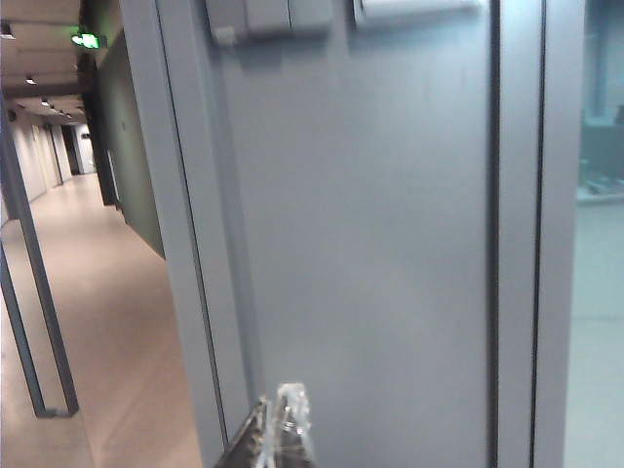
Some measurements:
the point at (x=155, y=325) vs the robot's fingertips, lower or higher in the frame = higher
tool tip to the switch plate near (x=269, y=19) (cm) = 28
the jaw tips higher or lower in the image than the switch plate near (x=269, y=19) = lower
